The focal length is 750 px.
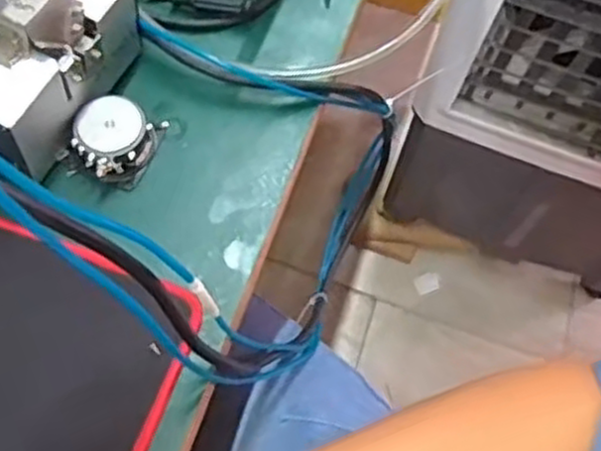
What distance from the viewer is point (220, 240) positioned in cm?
48.8

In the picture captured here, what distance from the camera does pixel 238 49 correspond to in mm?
521

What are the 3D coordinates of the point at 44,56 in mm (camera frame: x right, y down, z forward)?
(-144, -95, 410)

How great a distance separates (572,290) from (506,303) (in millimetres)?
107

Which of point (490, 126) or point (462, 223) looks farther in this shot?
point (462, 223)

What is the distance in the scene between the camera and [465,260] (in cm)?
126.0

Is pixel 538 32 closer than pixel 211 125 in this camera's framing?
No

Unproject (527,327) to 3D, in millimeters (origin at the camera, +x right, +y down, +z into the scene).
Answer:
(360, 159, 1251)

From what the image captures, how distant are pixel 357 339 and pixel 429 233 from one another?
0.21 metres

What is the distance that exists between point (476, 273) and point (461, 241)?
0.06 metres

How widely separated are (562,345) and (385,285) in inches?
11.62

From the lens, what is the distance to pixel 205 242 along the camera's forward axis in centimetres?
48.5

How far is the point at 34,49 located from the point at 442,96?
1.894 feet

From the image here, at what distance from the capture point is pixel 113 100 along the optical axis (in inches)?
18.27

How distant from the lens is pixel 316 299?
666 mm

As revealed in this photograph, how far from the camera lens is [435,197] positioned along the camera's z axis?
3.958 ft

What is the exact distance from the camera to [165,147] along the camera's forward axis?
1.598 ft

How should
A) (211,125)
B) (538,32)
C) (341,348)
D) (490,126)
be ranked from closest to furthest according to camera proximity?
(211,125)
(538,32)
(490,126)
(341,348)

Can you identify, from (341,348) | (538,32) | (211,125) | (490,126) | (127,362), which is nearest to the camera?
(127,362)

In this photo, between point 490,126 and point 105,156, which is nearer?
point 105,156

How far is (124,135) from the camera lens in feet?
1.51

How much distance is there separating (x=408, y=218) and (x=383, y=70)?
25.5 cm

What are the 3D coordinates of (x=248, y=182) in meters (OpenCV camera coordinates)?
(-0.035, -0.029, 0.498)
